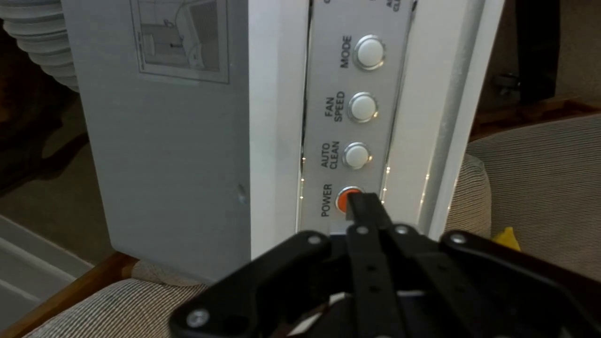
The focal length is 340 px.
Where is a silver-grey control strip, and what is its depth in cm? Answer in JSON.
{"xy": [359, 27], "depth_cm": 15.4}
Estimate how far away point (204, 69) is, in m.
0.179
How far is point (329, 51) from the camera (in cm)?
15.6
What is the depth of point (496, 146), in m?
0.637
